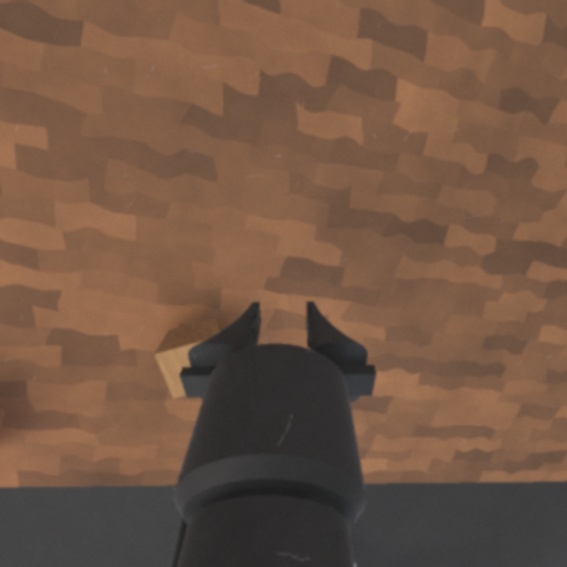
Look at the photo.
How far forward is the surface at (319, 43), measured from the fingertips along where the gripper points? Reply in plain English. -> The surface at (319, 43): 111 mm.
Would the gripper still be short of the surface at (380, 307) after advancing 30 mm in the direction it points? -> Yes.
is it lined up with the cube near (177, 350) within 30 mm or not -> No.
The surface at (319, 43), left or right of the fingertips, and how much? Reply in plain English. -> Best guess: 25 mm right.
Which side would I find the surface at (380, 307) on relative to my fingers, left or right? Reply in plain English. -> My answer: right.
